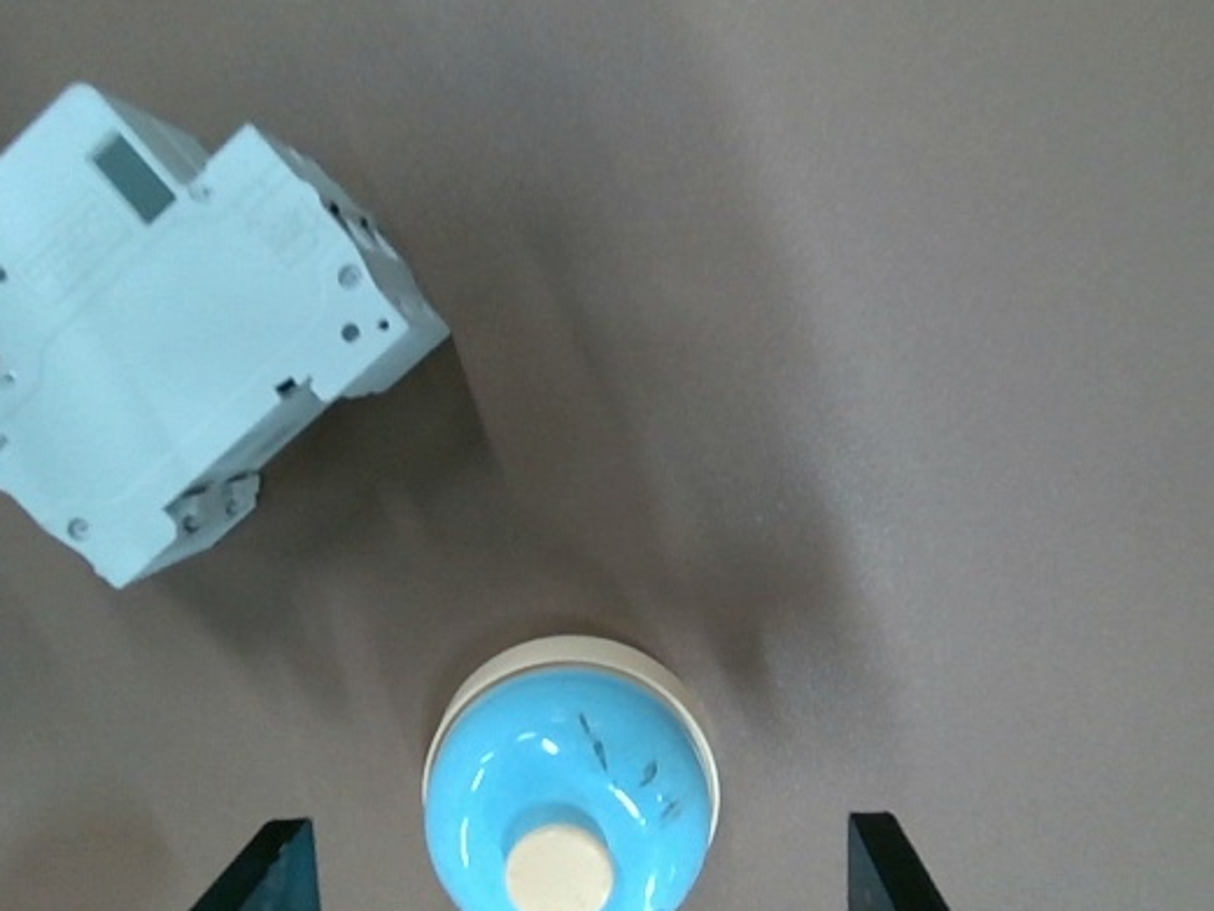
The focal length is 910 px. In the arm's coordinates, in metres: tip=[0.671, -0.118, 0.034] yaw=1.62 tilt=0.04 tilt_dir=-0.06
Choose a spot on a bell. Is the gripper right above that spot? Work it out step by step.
Bell: at (572, 807)
Spot straight below the gripper: (582, 830)
Error right in the image ≈ -0.003 m
Error up in the image ≈ 0.003 m
Image right, in the arm's axes = (cos(yaw), sin(yaw)) = (cos(1.62), sin(1.62)) = (-0.049, 0.999)
Image up, in the arm's axes = (-sin(yaw), cos(yaw)) = (-0.999, -0.049)
Move = error right · image right + error up · image up = -0.003 · (-0.049, 0.999) + 0.003 · (-0.999, -0.049) = (-0.003, -0.003) m
Target = tip + move = (0.671, -0.118) + (-0.003, -0.003) = (0.668, -0.121) m
Distance to move = √((-0.003)² + (-0.003)²) = 0.004 m
Lined up (within 0.02 m)? 0.004 < 0.02, so yes
